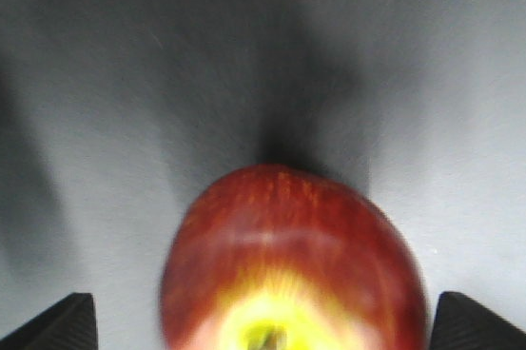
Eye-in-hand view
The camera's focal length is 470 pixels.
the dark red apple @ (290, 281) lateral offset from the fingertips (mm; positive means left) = -5
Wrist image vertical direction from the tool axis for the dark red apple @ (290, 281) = up
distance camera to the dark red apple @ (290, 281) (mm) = 102
